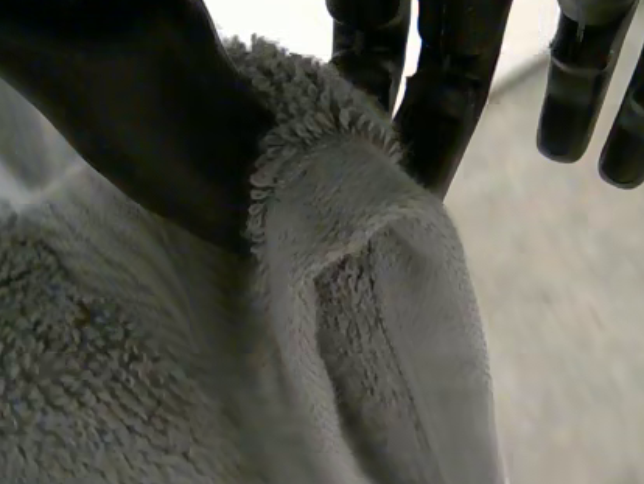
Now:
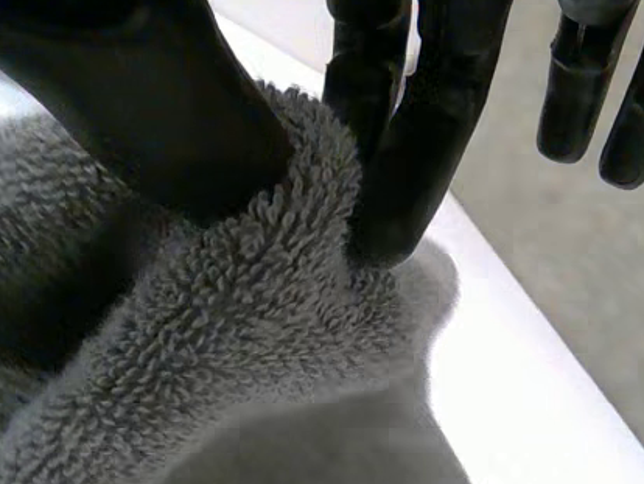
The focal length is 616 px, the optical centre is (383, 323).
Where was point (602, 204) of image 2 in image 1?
[593, 324]
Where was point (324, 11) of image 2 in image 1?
hidden
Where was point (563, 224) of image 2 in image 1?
[546, 329]
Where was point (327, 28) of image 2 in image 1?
hidden
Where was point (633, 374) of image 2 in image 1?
out of view
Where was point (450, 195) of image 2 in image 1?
hidden
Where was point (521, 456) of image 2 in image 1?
out of view
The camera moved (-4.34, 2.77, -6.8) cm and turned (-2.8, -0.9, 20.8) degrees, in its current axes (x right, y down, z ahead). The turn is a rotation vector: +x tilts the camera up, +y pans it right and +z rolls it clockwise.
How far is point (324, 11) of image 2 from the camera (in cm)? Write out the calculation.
Match in image 1: hidden, so can't triangulate
Estimated depth: about 83.8 cm
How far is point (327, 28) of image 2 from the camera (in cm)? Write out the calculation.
Match in image 1: hidden, so can't triangulate
Estimated depth: about 85.6 cm
